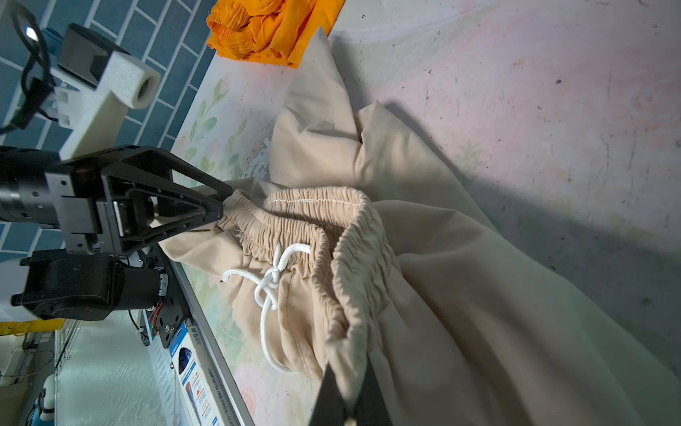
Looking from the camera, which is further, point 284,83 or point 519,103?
point 284,83

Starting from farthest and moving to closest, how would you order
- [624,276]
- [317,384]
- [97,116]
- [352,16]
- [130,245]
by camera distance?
[352,16] > [317,384] > [130,245] > [97,116] > [624,276]

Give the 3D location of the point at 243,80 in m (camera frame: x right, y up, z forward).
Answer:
(-0.181, 0.234, 0.428)

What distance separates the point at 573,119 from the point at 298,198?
20.1cm

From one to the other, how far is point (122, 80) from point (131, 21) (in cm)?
47.3

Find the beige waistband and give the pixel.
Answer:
(361, 265)

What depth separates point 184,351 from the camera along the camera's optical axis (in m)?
0.330

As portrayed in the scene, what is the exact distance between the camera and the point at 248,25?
1.218ft

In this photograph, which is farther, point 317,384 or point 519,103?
point 317,384

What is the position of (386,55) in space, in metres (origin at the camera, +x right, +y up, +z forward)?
(0.045, 0.170, 0.265)

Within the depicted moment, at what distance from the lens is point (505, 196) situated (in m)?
0.178

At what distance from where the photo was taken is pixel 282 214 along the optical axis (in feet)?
0.644

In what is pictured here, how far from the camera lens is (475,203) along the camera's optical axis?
18.2 cm

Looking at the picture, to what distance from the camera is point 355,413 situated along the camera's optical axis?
0.066 m

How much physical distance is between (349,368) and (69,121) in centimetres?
24.0

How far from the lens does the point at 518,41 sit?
195 millimetres

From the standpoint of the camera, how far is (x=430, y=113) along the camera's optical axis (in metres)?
0.223

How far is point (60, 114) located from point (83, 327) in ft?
2.396
